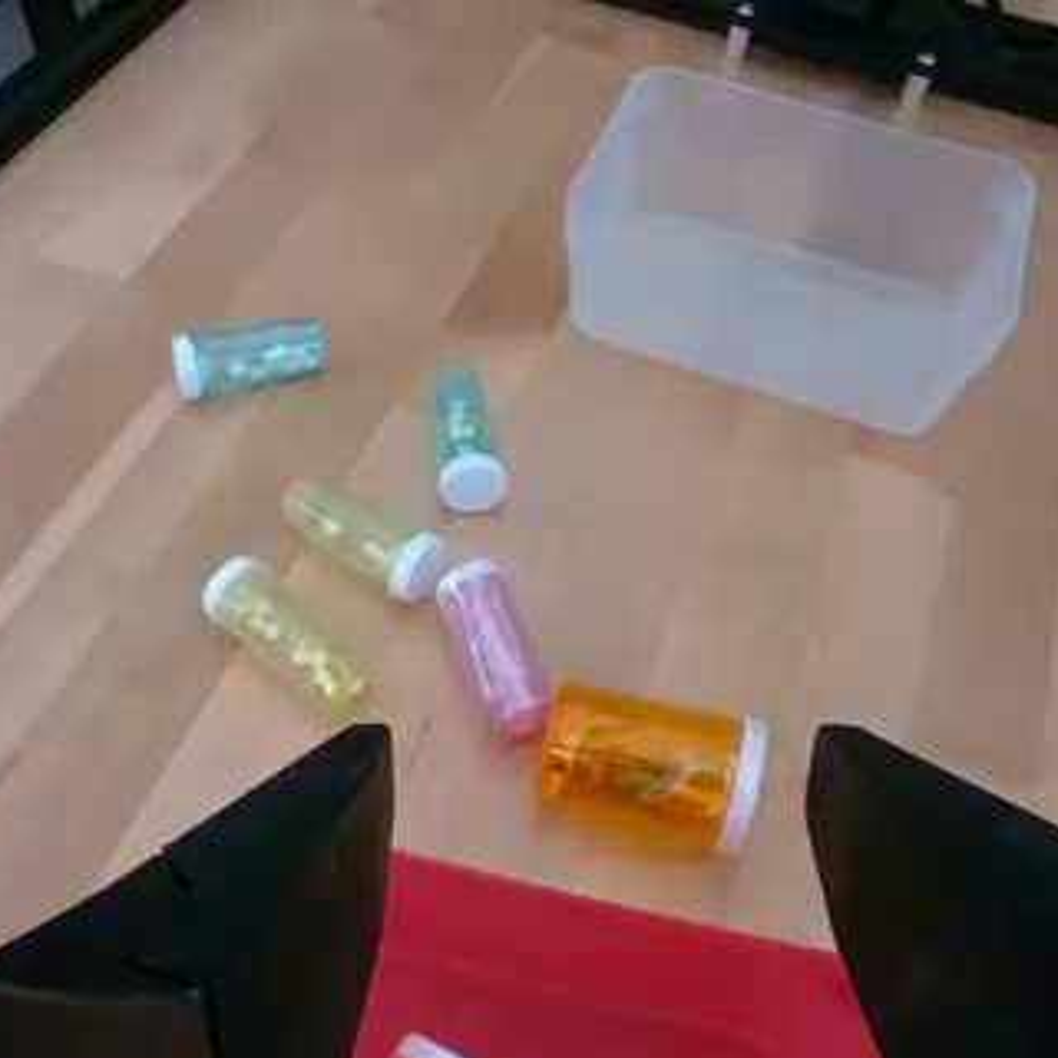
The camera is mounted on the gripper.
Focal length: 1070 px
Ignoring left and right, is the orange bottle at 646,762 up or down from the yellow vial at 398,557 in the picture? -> Down.
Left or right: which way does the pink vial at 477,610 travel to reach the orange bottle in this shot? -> Right.
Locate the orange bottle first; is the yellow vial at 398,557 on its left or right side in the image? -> Left.
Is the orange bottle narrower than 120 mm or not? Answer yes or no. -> Yes.
